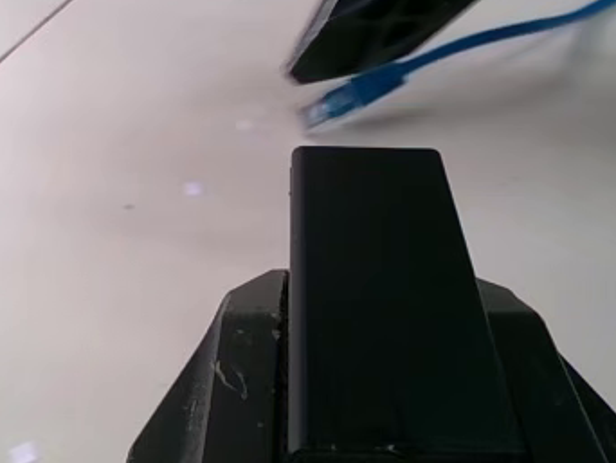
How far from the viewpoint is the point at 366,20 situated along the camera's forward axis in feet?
0.647

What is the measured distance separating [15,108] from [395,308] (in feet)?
0.736

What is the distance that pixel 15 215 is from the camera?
214 mm

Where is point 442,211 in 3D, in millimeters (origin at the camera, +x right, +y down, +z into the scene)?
(15, -2, 81)

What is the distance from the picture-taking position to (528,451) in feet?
0.204

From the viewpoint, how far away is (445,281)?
0.072 m

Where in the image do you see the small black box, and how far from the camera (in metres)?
(373, 321), 0.068 metres

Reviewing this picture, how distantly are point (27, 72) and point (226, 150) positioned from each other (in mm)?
96

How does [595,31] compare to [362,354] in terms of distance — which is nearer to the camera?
[362,354]

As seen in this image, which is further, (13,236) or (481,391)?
(13,236)

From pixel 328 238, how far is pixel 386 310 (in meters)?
0.011

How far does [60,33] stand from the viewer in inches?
11.53

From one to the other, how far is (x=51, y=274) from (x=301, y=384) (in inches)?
5.92

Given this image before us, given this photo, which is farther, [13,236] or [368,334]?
[13,236]

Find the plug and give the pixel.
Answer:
[339, 105]

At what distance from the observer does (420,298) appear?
7.0cm

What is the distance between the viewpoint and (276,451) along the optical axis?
0.206 feet

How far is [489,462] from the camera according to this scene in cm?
6.0

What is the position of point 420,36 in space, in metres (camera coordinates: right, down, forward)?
(0.032, -0.055, 0.202)
